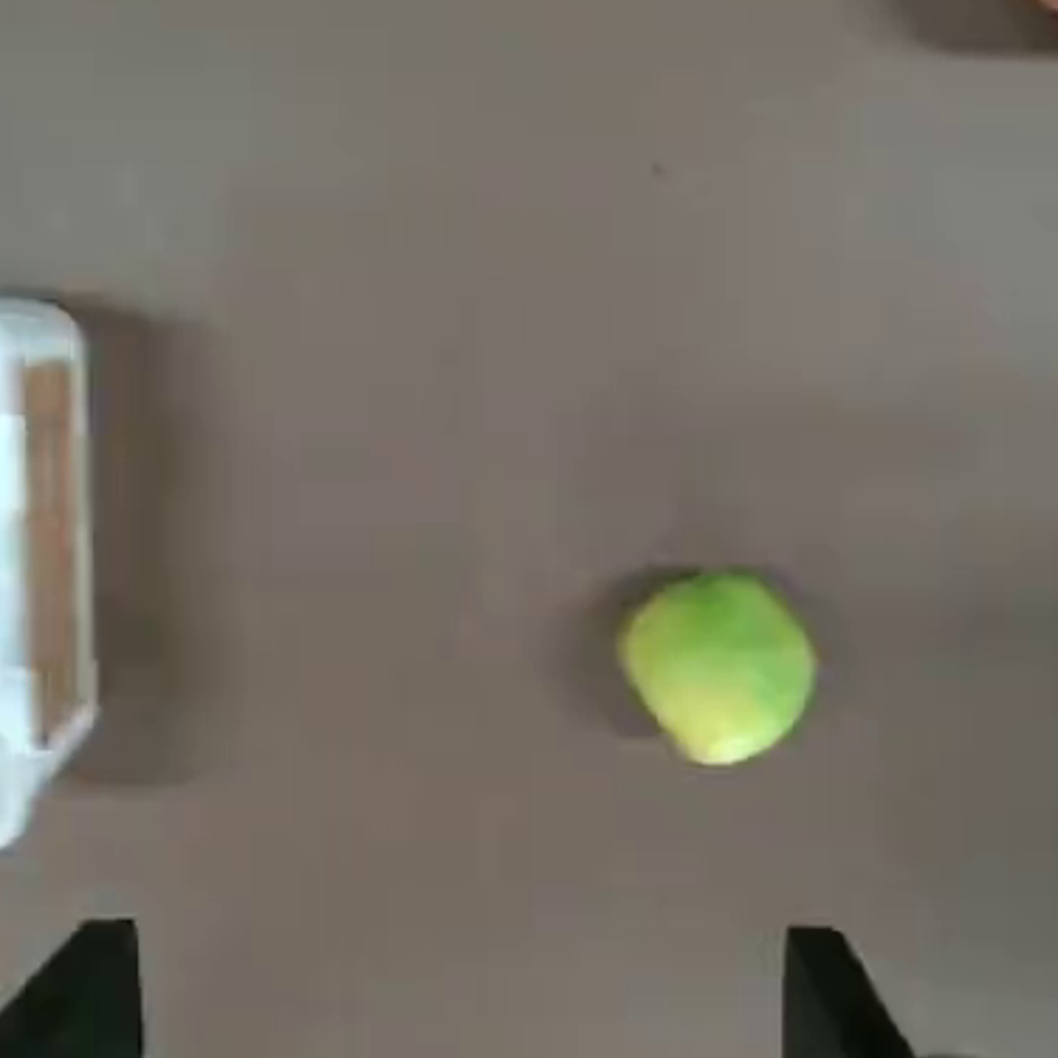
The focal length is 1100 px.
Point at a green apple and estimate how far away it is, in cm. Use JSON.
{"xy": [720, 655], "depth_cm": 45.5}
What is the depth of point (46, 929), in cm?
55.0
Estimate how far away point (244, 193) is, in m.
0.466
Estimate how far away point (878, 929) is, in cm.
55.7
